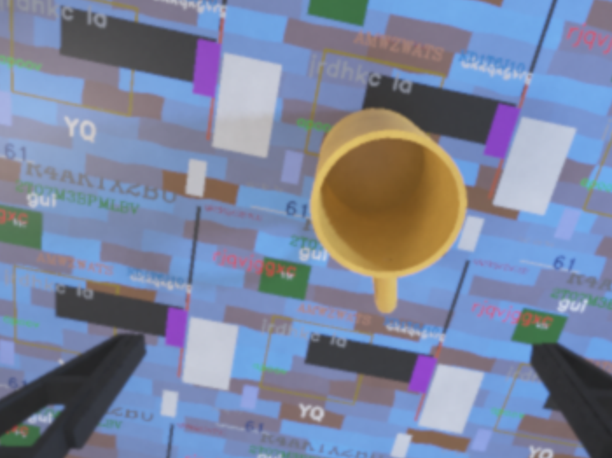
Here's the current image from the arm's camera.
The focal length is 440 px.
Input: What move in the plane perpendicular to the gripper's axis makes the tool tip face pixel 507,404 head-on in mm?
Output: right 126 mm, down 185 mm
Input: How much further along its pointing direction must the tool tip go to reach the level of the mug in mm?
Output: 190 mm
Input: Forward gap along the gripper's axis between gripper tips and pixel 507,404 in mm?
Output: 196 mm
